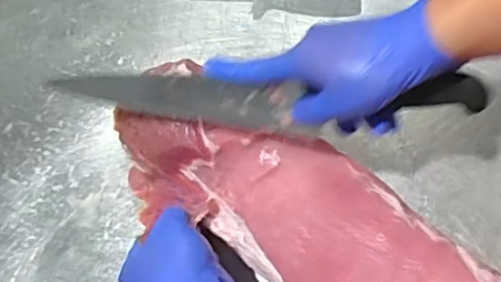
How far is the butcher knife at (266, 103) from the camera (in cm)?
45.8
